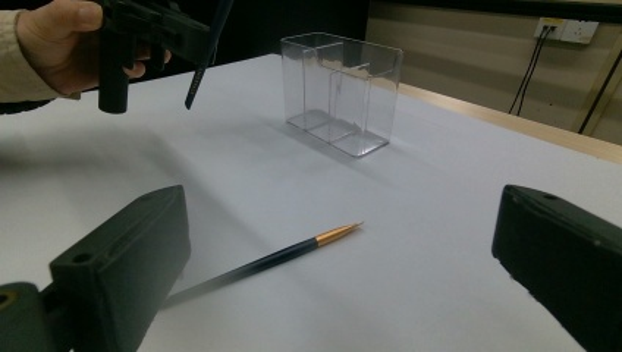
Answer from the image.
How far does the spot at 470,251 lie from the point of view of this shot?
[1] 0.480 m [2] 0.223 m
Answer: 2
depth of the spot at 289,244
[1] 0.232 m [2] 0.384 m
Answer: 1
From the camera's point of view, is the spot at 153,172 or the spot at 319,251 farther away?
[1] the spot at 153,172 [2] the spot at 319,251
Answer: 1
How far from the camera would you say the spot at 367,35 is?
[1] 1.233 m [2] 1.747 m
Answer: 2
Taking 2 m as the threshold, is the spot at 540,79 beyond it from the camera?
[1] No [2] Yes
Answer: 1
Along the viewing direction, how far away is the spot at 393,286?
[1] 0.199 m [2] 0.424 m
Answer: 1
